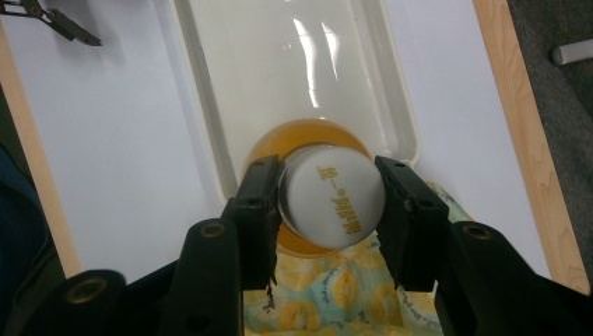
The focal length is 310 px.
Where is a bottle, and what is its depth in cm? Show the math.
Position in the image: (329, 200)
Endpoints: (280, 196), (385, 196)
Apparent size = 385 - 280 = 105 px
Actual size ≈ 3.2 cm
Distance from the camera = focal length · actual size / apparent size = 310 · 3.2 / 105 = 9.4 cm
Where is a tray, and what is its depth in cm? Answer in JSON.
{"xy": [203, 126], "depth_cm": 28.2}
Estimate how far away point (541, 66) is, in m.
1.097
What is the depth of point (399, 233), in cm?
8.2
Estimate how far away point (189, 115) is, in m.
0.305
